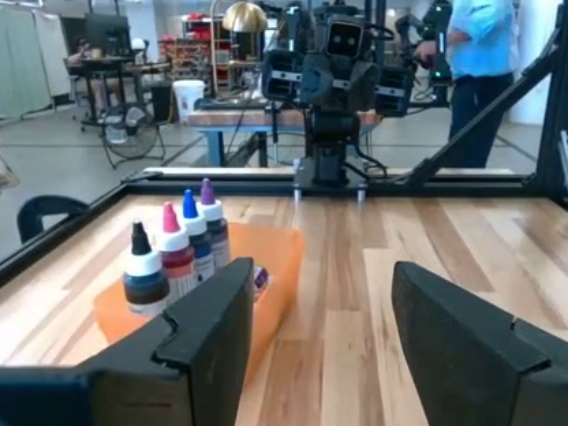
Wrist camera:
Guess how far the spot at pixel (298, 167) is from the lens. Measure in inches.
~33.3 inches
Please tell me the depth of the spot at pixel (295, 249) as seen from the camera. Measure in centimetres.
~43.9 centimetres
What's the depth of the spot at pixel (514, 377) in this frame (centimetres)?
~6.0 centimetres
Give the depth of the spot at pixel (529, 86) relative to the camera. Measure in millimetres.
~695 millimetres
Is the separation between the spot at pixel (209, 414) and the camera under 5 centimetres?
No
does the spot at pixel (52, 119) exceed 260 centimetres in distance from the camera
Yes
